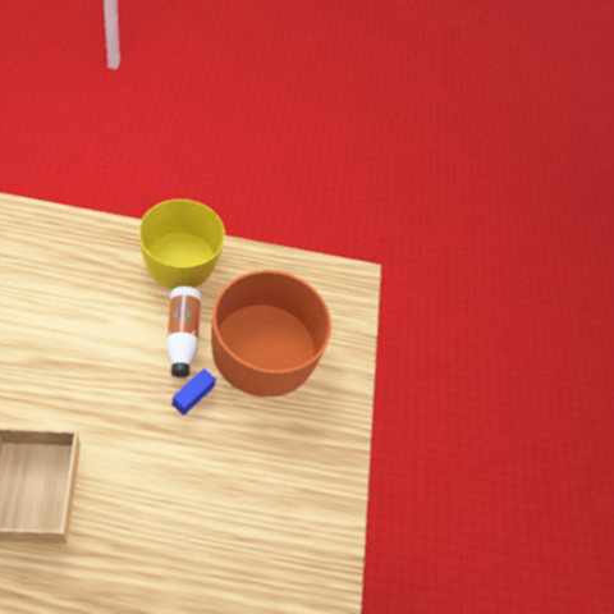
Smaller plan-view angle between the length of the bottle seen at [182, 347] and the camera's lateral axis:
88 degrees
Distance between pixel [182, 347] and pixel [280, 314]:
19.7 centimeters
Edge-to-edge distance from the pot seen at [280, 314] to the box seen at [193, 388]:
1.8 centimeters
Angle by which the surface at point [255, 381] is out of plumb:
3 degrees
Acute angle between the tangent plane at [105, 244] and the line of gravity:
90 degrees
